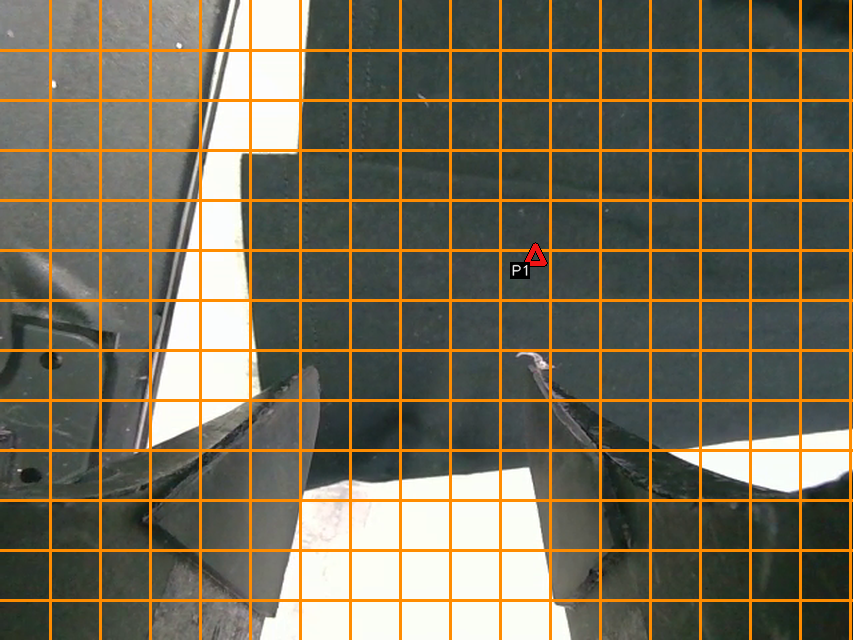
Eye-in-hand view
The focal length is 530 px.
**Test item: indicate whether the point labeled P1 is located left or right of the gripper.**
right

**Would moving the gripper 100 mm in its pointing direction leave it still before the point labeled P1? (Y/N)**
N

